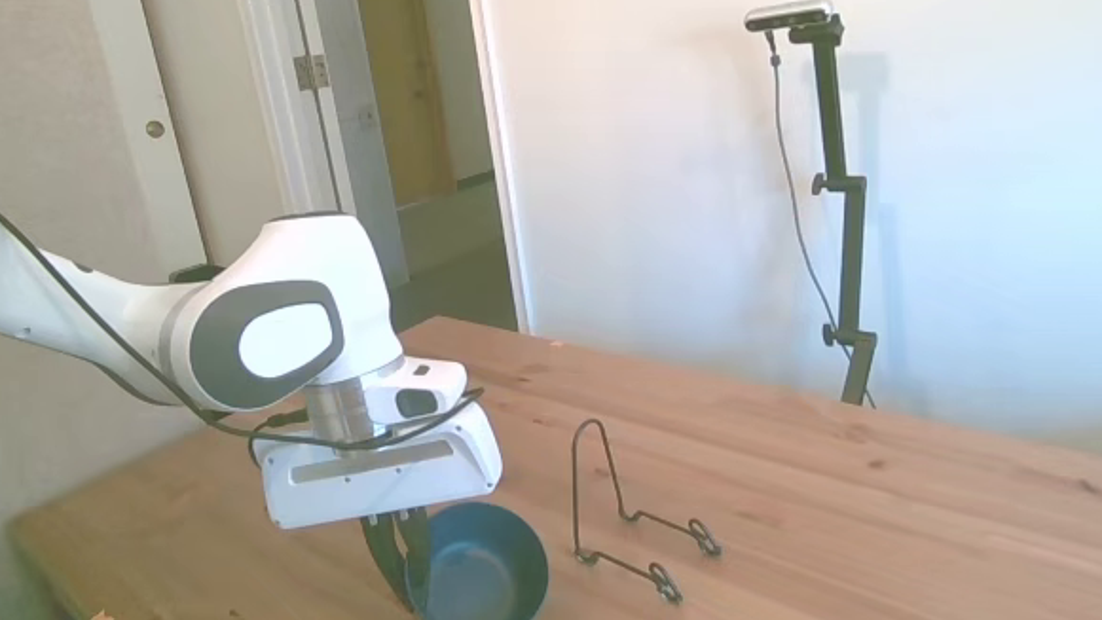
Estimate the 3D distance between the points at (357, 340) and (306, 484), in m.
0.142
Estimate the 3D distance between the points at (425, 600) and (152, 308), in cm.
33.0
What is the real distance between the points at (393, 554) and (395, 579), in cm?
2.3
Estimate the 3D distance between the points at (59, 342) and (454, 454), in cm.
29.7
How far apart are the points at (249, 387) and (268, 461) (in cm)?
15.1
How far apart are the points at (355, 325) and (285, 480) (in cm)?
15.9
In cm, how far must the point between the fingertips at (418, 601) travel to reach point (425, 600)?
1.5
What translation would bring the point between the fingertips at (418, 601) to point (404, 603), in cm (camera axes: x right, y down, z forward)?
-0.9, -0.4, -1.1
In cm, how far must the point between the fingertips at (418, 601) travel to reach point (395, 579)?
3.4
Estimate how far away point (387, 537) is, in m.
0.626
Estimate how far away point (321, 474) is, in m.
0.616
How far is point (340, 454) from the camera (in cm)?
61.4
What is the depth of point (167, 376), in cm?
51.7
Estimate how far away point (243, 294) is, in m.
0.507
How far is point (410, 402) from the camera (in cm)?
58.2
